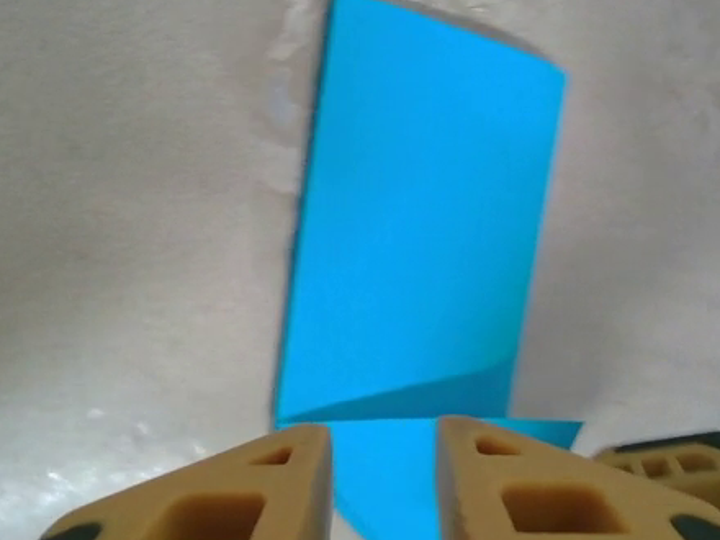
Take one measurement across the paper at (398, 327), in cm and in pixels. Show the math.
Physical span ≈ 13.6 cm
Edges: (362, 533), (451, 26)
Apparent span = √((451 - 362)² + (533 - 26)²) = 515 px
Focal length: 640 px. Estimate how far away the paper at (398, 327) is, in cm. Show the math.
Distance = focal length · physical span / apparent span = 640 · 13.6 / 515 = 16.9 cm
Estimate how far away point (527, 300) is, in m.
0.214
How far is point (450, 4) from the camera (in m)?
0.162
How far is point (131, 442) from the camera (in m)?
0.119
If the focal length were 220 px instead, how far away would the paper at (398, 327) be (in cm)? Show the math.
Distance = focal length · physical span / apparent span = 220 · 13.6 / 515 = 5.8 cm
